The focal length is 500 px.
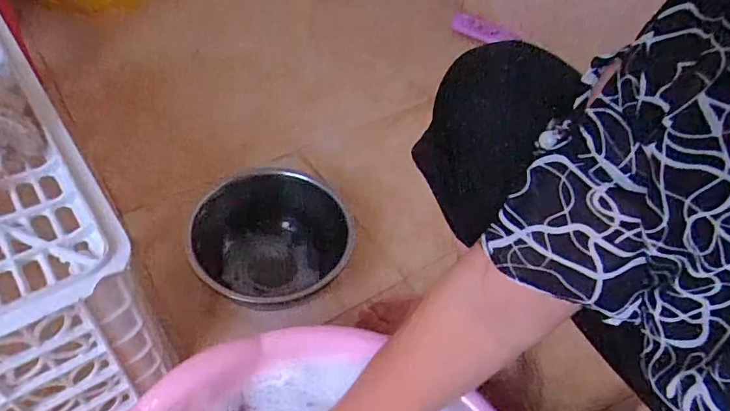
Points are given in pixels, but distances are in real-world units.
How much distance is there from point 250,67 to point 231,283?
0.843 metres

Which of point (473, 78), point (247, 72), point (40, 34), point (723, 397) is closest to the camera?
point (723, 397)

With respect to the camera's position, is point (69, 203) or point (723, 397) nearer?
point (723, 397)

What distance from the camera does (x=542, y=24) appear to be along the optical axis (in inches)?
44.18

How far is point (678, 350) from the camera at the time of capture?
0.836 ft

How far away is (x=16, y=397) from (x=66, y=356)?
4.9cm

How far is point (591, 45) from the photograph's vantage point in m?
1.077

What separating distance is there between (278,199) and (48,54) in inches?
28.03

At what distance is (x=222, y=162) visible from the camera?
2.693 feet

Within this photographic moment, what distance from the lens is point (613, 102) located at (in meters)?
0.248

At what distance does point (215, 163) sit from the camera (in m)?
0.816

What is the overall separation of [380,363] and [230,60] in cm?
114.0

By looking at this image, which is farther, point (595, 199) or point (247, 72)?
point (247, 72)

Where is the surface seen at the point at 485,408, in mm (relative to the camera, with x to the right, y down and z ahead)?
(110, 186, 460)

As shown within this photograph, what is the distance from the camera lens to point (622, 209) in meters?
0.253

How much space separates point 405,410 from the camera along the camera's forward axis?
38.7 centimetres

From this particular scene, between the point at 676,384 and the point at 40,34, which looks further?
the point at 40,34

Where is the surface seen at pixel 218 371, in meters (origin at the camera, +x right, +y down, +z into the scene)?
(-0.131, 0.148, 0.447)

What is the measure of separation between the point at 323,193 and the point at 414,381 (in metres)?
0.402

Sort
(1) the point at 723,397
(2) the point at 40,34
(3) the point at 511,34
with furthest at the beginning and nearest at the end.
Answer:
(3) the point at 511,34
(2) the point at 40,34
(1) the point at 723,397

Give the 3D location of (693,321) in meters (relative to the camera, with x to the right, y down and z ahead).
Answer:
(0.161, 0.057, 0.246)

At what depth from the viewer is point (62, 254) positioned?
0.405m

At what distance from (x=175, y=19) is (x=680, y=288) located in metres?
1.264
